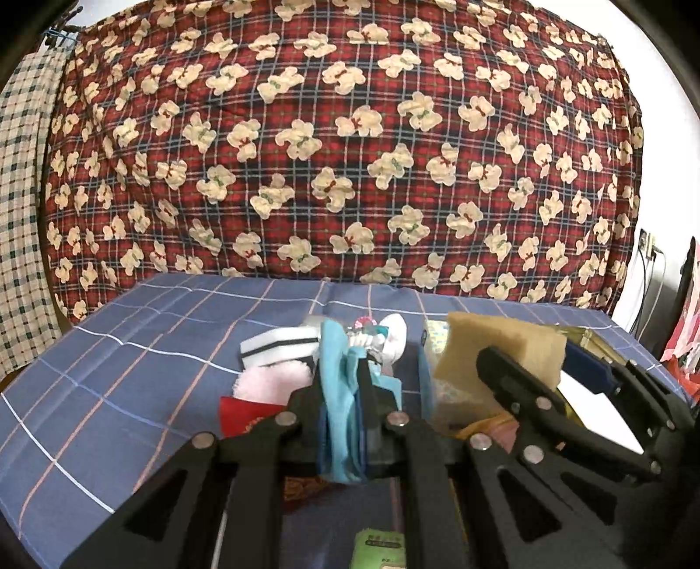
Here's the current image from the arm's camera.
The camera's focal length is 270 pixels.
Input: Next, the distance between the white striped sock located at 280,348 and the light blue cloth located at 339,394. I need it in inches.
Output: 5.4 inches.
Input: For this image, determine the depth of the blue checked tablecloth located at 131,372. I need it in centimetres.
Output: 21.4 centimetres.
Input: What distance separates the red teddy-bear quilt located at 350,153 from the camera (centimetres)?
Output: 38.7 centimetres.
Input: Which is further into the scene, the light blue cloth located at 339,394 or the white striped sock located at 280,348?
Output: The white striped sock.
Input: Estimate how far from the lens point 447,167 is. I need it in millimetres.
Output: 400 millimetres.
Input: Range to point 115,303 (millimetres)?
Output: 339 millimetres.
